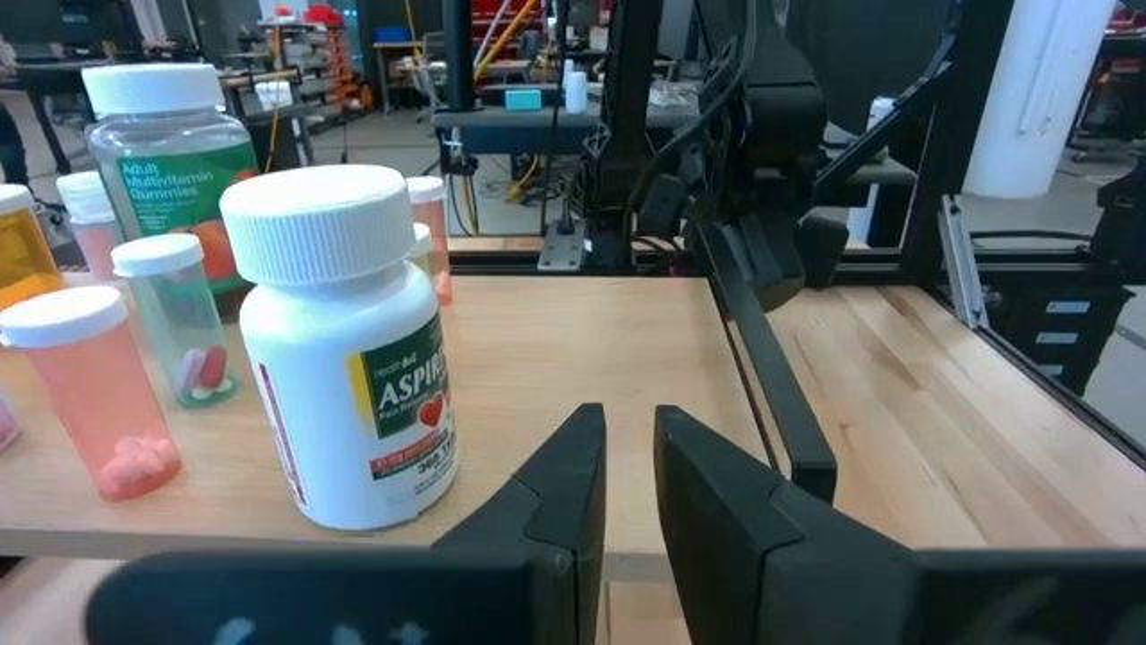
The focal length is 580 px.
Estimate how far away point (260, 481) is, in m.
0.183
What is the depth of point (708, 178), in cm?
41.2
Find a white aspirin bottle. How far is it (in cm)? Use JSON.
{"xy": [344, 341], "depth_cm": 13.8}
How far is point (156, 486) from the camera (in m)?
0.180
